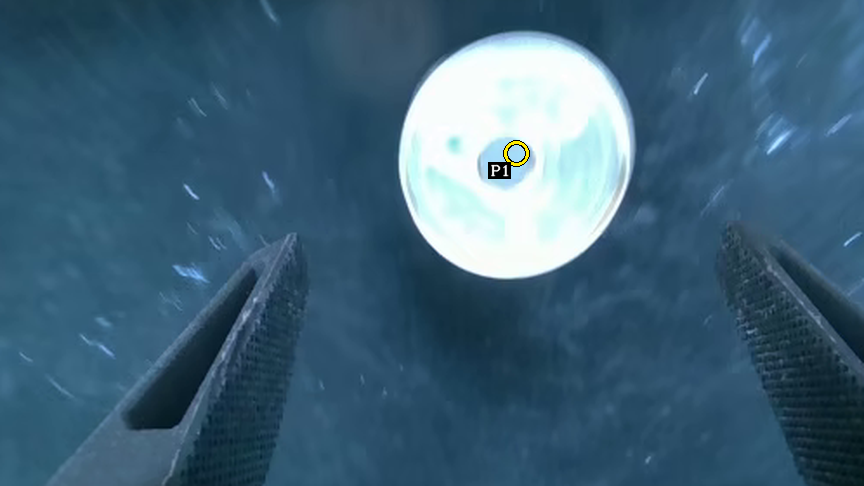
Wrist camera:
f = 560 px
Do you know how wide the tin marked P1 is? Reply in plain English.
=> Around 6.6 cm across.
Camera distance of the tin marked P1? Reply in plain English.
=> 15.7 cm or so.
